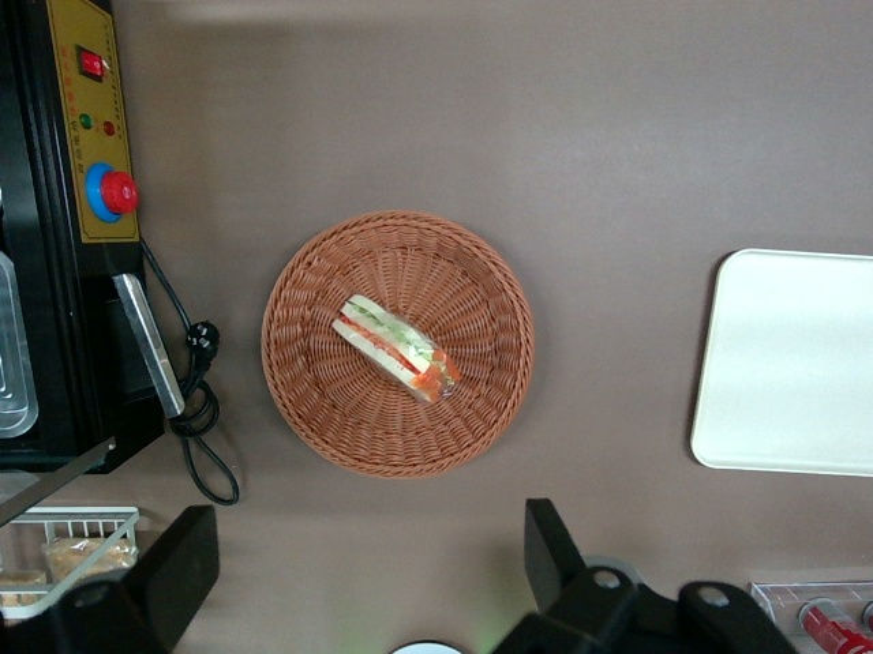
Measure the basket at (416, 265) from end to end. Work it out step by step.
Real size ≈ 28.8 cm
Edges: (262, 344), (532, 344)
Size in pixels = 532 − 262 = 270 px
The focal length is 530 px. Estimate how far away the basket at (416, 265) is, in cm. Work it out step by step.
Depth = focal length × real size ÷ size in pixels = 530 × 28.8 ÷ 270 = 56.5 cm
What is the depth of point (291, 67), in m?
0.574
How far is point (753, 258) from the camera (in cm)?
59.9
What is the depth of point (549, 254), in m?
0.604
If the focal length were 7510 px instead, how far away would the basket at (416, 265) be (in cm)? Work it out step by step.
Depth = focal length × real size ÷ size in pixels = 7510 × 28.8 ÷ 270 = 801.1 cm
